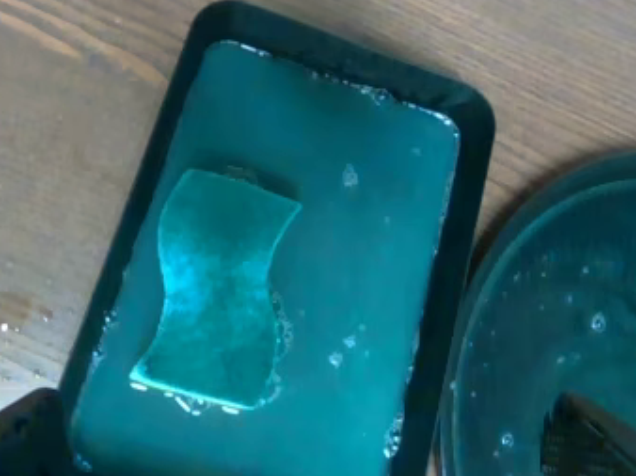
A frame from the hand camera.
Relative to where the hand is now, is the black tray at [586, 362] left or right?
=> I'm going with right.
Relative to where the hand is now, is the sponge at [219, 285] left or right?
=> I'm going with left.
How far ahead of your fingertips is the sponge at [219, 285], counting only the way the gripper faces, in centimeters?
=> Close to 19.8 cm.
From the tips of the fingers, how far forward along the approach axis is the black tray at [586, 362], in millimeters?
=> 230 mm.
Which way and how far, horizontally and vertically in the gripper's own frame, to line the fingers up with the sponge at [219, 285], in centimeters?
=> To line the gripper up with the sponge at [219, 285] in its own frame, it should move 4.6 cm to the left and 10.4 cm down.
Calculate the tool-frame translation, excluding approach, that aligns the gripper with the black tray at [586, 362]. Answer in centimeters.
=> It's 17.4 cm to the right and 18.1 cm down.
